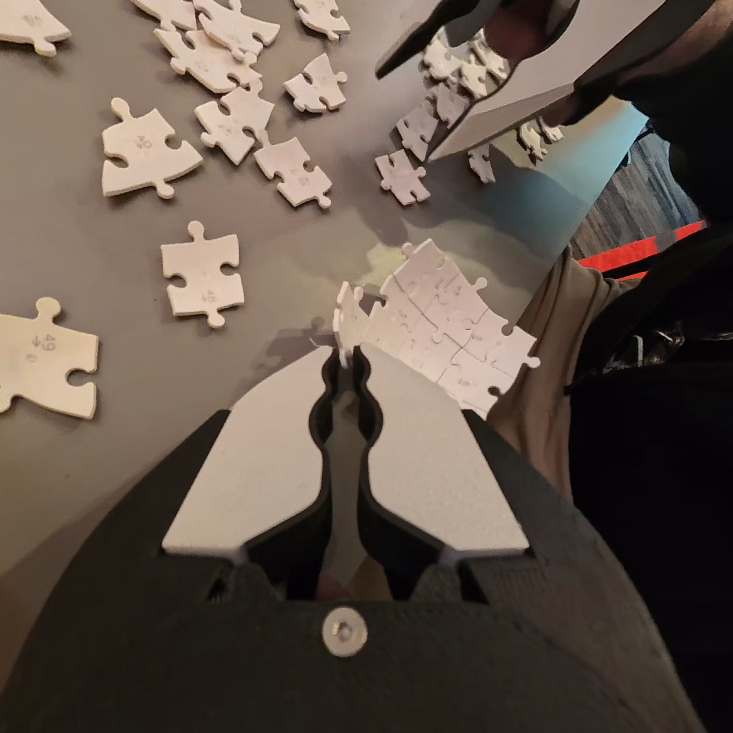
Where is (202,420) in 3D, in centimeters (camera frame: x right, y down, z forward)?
(-5.7, 1.9, 12.2)

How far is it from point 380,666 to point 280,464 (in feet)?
0.14

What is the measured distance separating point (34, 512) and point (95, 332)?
0.05 metres

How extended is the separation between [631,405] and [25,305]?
12.66 inches

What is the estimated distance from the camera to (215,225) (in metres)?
0.14

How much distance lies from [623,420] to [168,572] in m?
0.29

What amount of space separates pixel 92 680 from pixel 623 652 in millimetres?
69

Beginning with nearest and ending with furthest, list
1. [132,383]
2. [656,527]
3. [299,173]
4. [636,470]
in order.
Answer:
[132,383] < [299,173] < [656,527] < [636,470]

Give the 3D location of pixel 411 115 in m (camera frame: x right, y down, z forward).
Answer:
(0.026, -0.150, 0.227)

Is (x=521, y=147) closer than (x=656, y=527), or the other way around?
(x=656, y=527)

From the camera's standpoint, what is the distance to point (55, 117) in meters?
0.12

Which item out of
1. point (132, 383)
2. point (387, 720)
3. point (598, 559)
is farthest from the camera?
point (132, 383)

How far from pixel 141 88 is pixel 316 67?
92mm

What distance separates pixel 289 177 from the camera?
0.539 feet

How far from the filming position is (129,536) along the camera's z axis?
0.201 feet

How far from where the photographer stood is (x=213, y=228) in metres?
0.14

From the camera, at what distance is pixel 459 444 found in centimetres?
8.5

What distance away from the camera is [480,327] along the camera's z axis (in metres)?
0.19

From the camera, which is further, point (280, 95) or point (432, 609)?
point (280, 95)

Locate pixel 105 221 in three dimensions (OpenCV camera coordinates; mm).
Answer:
(-88, -48, 119)

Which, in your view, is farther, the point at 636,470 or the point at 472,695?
the point at 636,470

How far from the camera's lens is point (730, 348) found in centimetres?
23.2

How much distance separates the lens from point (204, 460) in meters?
0.08
